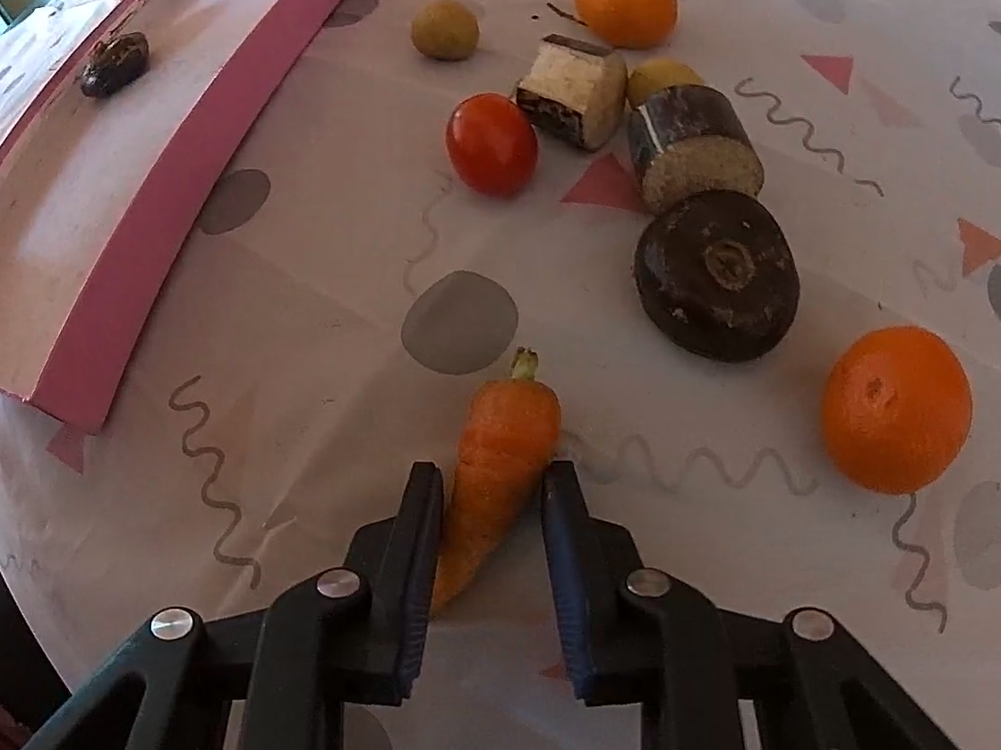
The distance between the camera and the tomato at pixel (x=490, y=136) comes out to 15 centimetres.
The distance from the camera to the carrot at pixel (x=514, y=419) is 11 centimetres.
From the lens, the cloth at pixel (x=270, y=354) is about 15 centimetres away.
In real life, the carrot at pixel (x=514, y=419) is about 6 centimetres long.
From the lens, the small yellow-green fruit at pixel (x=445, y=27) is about 19 centimetres away.
